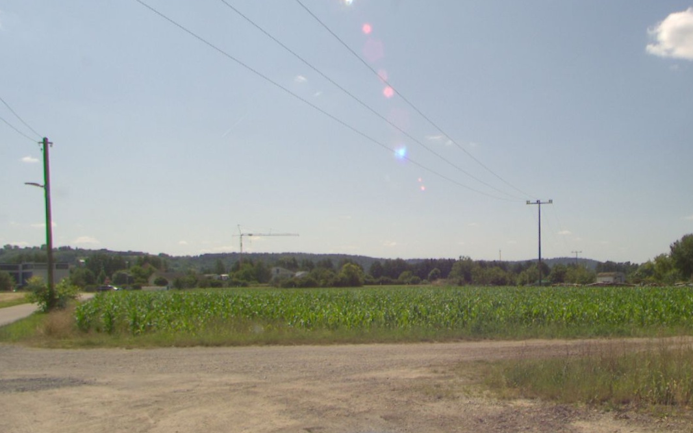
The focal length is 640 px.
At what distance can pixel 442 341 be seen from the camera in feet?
48.7

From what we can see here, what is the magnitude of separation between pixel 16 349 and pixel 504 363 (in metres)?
11.3

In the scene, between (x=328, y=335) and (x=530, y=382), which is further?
(x=328, y=335)

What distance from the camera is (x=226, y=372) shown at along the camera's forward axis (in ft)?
36.5

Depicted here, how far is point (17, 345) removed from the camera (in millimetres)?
16683

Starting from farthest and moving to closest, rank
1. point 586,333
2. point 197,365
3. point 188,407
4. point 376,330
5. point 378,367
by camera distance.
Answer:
point 376,330
point 586,333
point 197,365
point 378,367
point 188,407

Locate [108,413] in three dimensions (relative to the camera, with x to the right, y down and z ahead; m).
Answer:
(-2.78, 2.26, 7.95)

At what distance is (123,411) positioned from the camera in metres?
7.97

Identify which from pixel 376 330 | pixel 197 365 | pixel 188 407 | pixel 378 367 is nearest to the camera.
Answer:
pixel 188 407

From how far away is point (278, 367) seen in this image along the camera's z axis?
11.5m

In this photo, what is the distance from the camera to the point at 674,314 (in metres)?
18.5

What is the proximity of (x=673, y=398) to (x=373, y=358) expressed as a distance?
21.9 ft

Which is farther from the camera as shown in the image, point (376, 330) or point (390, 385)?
point (376, 330)

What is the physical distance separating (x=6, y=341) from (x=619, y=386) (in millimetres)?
15524

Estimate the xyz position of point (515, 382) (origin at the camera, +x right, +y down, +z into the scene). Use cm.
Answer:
(239, 226, 865)

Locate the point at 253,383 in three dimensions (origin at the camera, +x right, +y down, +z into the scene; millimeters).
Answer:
(-1371, 2424, 9717)

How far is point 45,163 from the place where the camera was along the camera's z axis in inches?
1345

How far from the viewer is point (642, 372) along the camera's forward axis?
7672mm

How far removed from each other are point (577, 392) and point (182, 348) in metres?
9.91

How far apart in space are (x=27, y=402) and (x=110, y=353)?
5.70m

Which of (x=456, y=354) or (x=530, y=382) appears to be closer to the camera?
(x=530, y=382)

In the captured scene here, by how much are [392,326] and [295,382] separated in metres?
7.14

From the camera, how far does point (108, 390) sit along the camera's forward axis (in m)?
9.58
